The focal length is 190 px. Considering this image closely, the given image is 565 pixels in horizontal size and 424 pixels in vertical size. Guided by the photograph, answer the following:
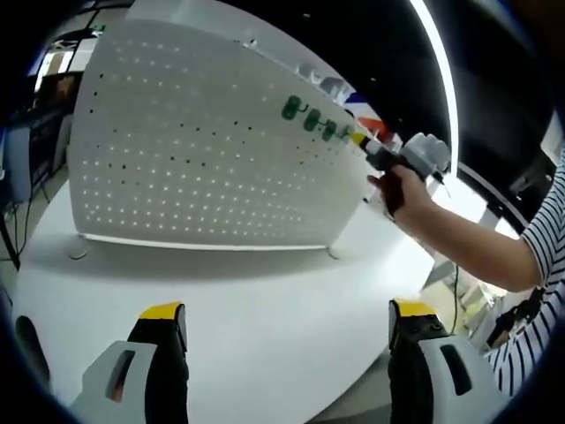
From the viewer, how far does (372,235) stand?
3.357 ft

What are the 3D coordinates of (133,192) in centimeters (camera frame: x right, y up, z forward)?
(-24.0, 3.8, 22.4)

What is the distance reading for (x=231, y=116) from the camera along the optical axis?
0.795ft

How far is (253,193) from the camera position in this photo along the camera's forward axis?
0.348m

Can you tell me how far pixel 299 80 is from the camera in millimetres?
251

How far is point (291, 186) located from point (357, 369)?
0.399m

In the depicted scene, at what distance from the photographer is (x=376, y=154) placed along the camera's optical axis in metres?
0.282

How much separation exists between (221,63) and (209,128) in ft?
0.332

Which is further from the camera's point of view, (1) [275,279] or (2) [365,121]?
(2) [365,121]

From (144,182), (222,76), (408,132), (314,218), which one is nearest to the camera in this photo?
(222,76)

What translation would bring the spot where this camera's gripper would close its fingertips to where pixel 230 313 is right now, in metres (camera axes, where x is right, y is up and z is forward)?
(-0.087, -0.109, 0.148)

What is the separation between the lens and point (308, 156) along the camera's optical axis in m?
0.359

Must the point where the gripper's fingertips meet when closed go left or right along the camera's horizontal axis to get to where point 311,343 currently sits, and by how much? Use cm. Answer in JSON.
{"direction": "right", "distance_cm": 4.9}

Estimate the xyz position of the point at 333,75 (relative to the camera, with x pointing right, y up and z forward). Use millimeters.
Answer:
(865, 2541, 2616)

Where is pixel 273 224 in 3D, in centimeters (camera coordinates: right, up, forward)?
(-2.8, -1.9, 42.7)

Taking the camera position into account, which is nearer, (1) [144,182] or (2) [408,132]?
(1) [144,182]

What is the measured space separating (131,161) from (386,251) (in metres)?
1.075

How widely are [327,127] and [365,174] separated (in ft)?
0.730

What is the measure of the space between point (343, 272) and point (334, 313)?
18.6cm

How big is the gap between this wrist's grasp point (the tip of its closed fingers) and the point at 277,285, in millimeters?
271

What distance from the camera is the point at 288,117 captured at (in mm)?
287

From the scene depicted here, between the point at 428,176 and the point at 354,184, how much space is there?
25.6 centimetres

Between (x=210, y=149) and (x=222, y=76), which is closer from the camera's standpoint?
(x=222, y=76)

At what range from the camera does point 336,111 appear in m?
0.321

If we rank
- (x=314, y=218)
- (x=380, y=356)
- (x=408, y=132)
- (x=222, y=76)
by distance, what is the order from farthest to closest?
(x=408, y=132), (x=314, y=218), (x=380, y=356), (x=222, y=76)

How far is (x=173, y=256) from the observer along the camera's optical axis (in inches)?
12.09

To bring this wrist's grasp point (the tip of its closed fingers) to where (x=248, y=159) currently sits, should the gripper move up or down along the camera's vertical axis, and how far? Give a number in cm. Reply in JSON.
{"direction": "up", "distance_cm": 14.6}
